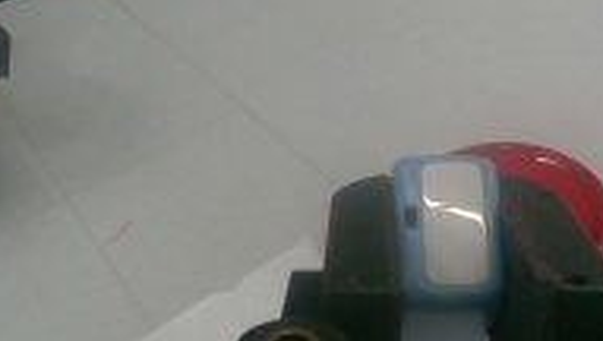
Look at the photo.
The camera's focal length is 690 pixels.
Can you tell how far the held case at pixel (453, 232) is from the camera?
about 3.6 in

Can you tell how far the point at (446, 285) is from the camera?
about 3.5 in

Can you tell how far the light blue case at pixel (446, 276) is from the camera?
about 3.5 in

Can you tell how far the point at (222, 298) is from the camera?
about 10.0 in

Can you tell how far the point at (298, 127) is from the camera?
about 12.8 in

Can you tell how far the point at (191, 1) is from the camera?
about 17.8 in

Between the point at (228, 165) and the point at (361, 29), how much farther out is the latter?
about 2.7 in

